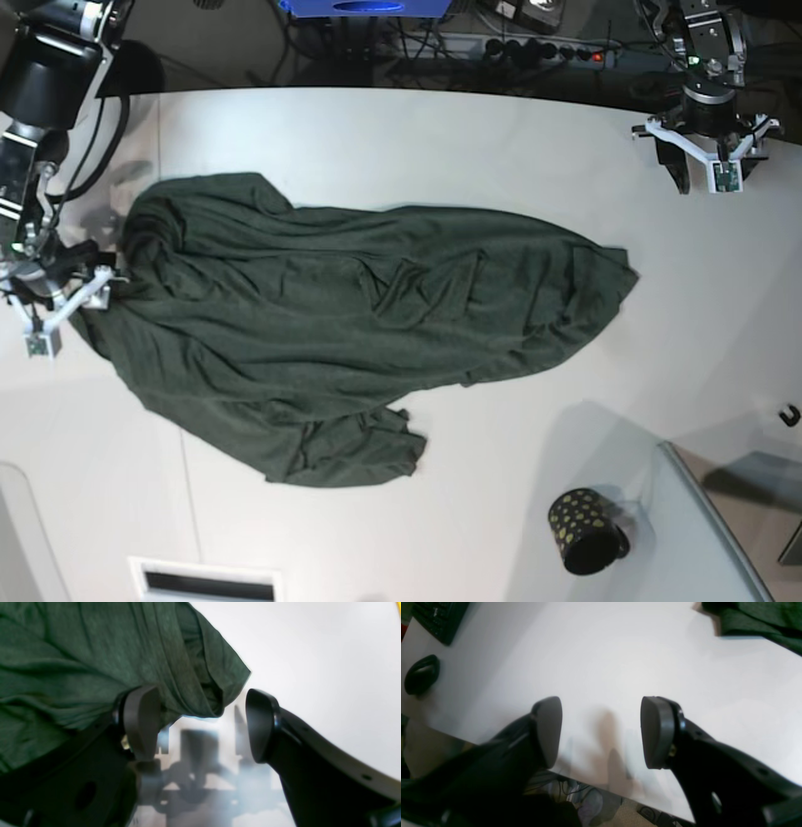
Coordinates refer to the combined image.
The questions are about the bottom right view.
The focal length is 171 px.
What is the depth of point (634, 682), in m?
0.175
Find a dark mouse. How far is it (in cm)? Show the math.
Position in the image: (421, 673)
Edges: (412, 665), (431, 684)
Size in pixels = √((431 − 412)² + (684 − 665)²) = 27 px
Real size ≈ 5.2 cm
Distance from the camera = focal length × real size / size in pixels = 171 × 5.2 / 27 = 32.9 cm
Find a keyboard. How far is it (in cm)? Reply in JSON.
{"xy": [438, 617], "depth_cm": 33.0}
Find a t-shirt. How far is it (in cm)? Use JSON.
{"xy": [761, 621], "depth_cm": 13.8}
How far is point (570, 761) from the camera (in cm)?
18.9
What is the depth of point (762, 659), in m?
0.134
